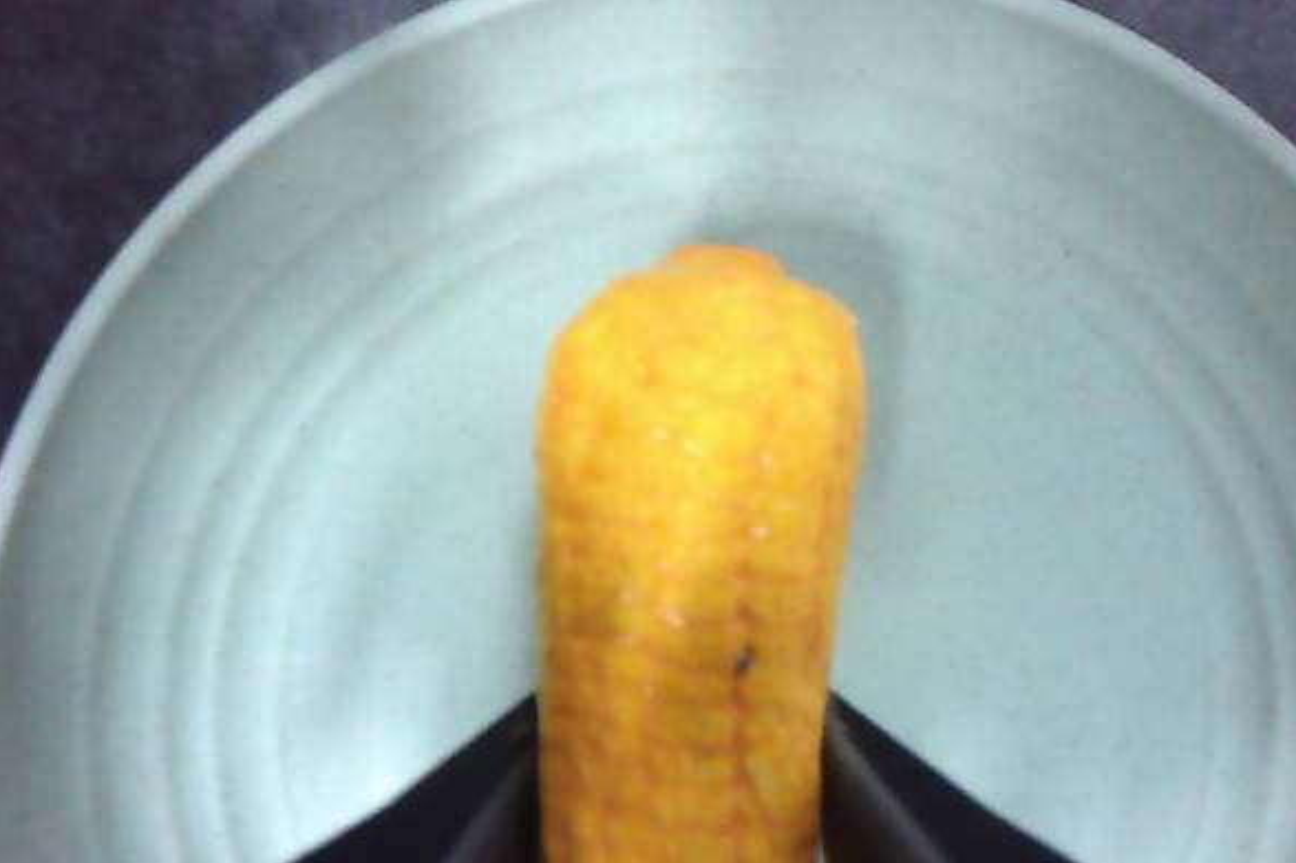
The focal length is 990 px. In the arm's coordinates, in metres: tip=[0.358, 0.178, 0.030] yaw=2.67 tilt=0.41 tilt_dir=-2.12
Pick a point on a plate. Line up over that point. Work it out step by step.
Plate: at (252, 603)
Where the gripper would land: (683, 716)
Gap right in the image ≈ -0.061 m
Gap up in the image ≈ 0.015 m
Image right, in the arm's axes = (cos(yaw), sin(yaw)) = (cos(2.67), sin(2.67)) = (-0.891, 0.454)
Image up, in the arm's axes = (-sin(yaw), cos(yaw)) = (-0.454, -0.891)
Move = gap right × image right + gap up × image up = -0.061 × (-0.891, 0.454) + 0.015 × (-0.454, -0.891) = (0.048, -0.041) m
Goal = tip + move = (0.358, 0.178) + (0.048, -0.041) = (0.406, 0.137) m
Length of the move = √(0.048² + (-0.041)²) = 0.063 m
Lined up before moving (within 0.02 m)? 0.063 ≥ 0.02, so no
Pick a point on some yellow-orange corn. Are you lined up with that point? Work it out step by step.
Yellow-orange corn: at (703, 393)
Where the gripper would land: (683, 716)
Gap right in the image ≈ 0.000 m
Gap up in the image ≈ 0.038 m
Image right, in the arm's axes = (cos(yaw), sin(yaw)) = (cos(2.67), sin(2.67)) = (-0.891, 0.454)
Image up, in the arm's axes = (-sin(yaw), cos(yaw)) = (-0.454, -0.891)
Move = gap right × image right + gap up × image up = 0.000 × (-0.891, 0.454) + 0.038 × (-0.454, -0.891) = (-0.017, -0.034) m
Goal = tip + move = (0.358, 0.178) + (-0.017, -0.034) = (0.341, 0.144) m
Length of the move = √((-0.017)² + (-0.034)²) = 0.038 m
Lined up (within 0.02 m)? 0.038 ≥ 0.02, so no
